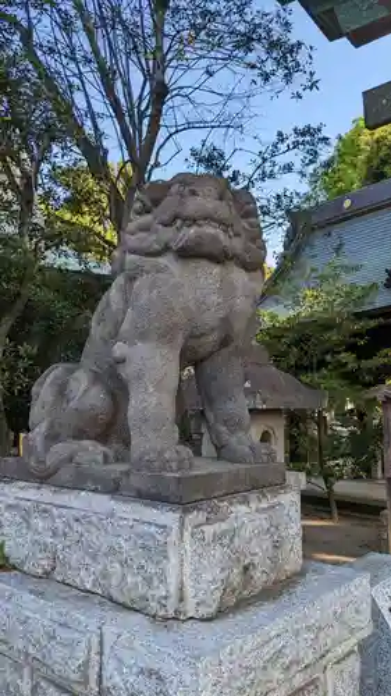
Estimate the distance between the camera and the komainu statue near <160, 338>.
Approximately 6.6 ft.
